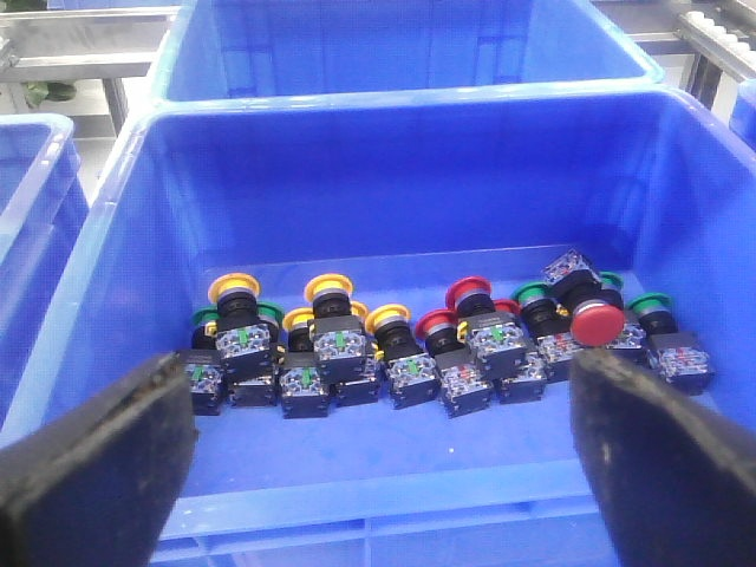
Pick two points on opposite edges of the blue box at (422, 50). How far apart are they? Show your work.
Physical span ~ 42.9 cm
Opposite edges: (162, 50), (640, 50)
Span in pixels = 640 - 162 = 478 px
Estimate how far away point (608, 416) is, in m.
0.090
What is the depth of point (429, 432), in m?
0.417
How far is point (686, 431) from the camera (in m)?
0.075
